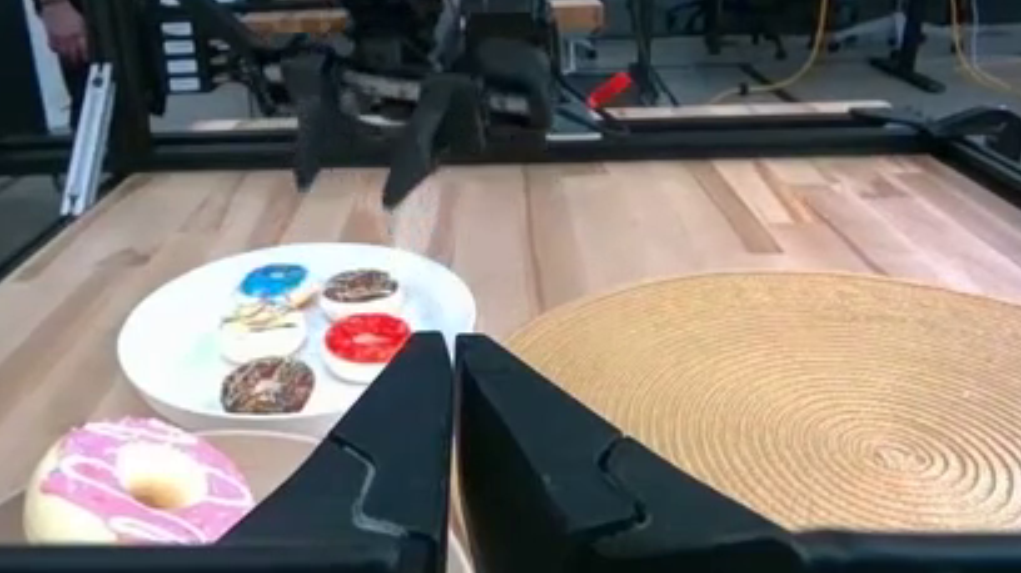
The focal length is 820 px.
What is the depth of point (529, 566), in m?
0.07
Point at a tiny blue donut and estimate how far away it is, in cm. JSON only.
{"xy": [271, 281], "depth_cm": 49.8}
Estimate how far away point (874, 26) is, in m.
4.05
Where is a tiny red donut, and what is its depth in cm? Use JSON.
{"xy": [366, 339], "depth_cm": 42.9}
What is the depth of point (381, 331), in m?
0.43
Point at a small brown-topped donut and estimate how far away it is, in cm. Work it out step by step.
Pixel: (271, 384)
Edge pixels: (223, 386), (314, 386)
Span in the image = 314 − 223 = 91 px
True span ≈ 4.4 cm
Distance = focal length × true span ÷ span in the image = 820 × 4.4 ÷ 91 = 39.6 cm
